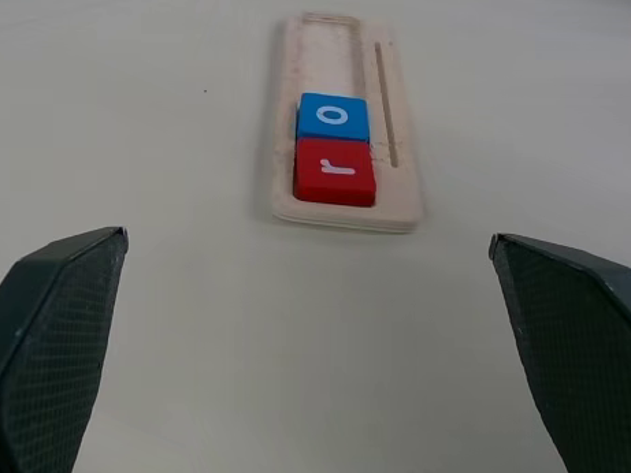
is there a wooden tray here
Reply YES or NO. -> YES.
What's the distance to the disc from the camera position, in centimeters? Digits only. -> No disc in this image.
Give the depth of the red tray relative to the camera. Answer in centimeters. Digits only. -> No red tray in this image.
